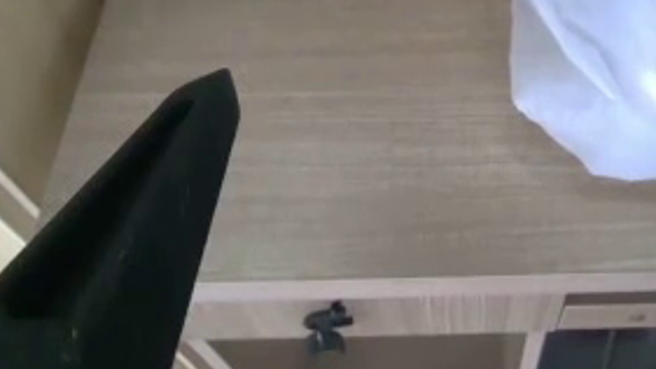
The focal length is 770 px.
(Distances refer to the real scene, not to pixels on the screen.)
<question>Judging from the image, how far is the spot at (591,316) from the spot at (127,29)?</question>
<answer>I get 36.0 centimeters.</answer>
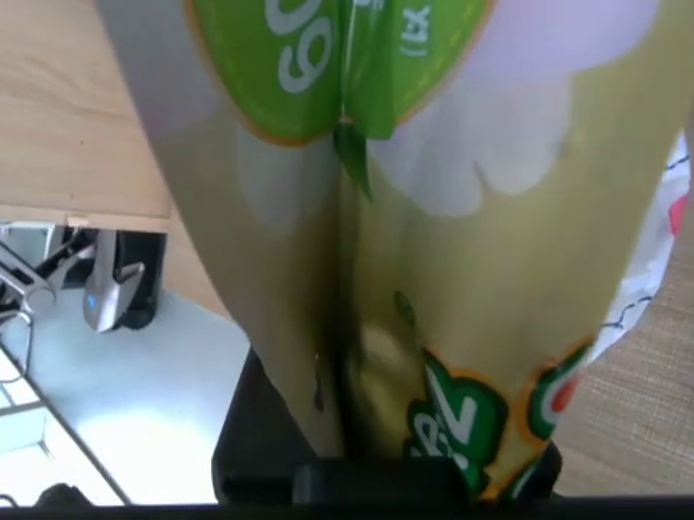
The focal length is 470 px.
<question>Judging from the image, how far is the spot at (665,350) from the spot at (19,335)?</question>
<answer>I get 311.2 centimeters.</answer>
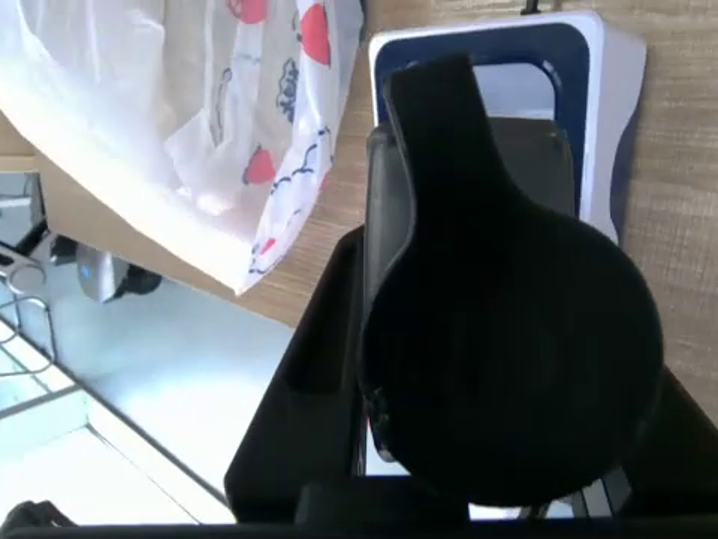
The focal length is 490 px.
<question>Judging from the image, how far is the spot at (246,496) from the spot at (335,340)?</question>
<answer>I get 3.1 centimeters.</answer>
